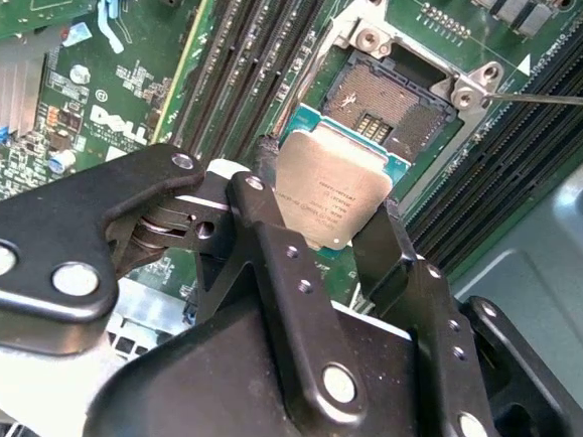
Is the spot at pixel column 516, row 217 nearer to the point the photo was taken from than the spot at pixel column 139, row 10? (Y/N)
=> N
Is the spot at pixel column 122, row 232 nearer to the point the photo was taken from than the socket at pixel column 386, row 103? (Y/N)
=> Y
Is the spot at pixel column 410, row 297 nearer to the point the photo was taken from than the spot at pixel column 254, row 260? (Y/N)
=> N
Work out how far the spot at pixel column 433, row 349 is from the camera's viewpoint. Answer in centimetres.
=> around 8.3 centimeters
In this picture, how far from the camera is the spot at pixel column 441, row 433 in centimetres?
=> around 6.5 centimeters
what is distance between the spot at pixel column 139, row 10 and the socket at pixel column 386, row 103
Answer in centimetres.
=> around 10.4 centimeters
